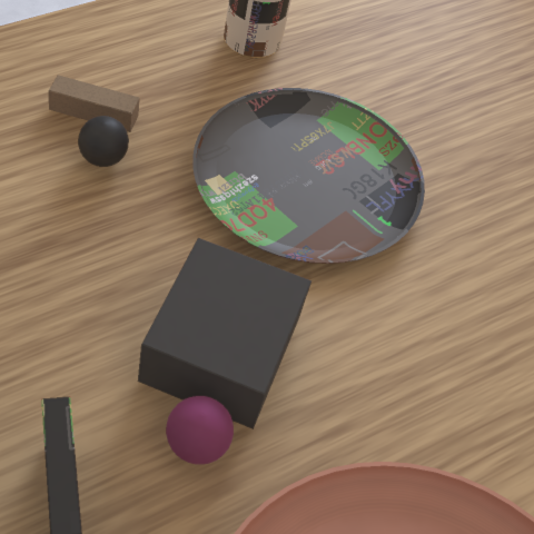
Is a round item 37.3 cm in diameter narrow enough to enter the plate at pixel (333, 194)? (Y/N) N
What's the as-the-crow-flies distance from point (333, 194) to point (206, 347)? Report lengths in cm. 21.2 cm
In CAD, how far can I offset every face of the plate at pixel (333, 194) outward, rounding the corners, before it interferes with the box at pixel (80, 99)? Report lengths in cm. 5.5 cm
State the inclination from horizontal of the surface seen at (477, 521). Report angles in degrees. 21 degrees
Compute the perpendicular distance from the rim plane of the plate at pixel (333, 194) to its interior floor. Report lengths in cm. 1.1 cm
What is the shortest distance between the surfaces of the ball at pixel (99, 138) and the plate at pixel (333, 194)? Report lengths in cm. 5.1 cm
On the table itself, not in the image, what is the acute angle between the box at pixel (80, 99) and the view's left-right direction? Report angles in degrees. 14 degrees
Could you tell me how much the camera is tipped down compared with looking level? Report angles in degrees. 52 degrees
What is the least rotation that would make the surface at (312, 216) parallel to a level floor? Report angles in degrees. 0 degrees
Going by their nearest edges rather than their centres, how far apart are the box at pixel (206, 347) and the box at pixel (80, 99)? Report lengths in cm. 15.2 cm
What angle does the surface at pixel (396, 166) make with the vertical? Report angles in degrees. 69 degrees
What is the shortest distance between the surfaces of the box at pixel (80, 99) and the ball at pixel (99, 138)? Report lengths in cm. 1.5 cm
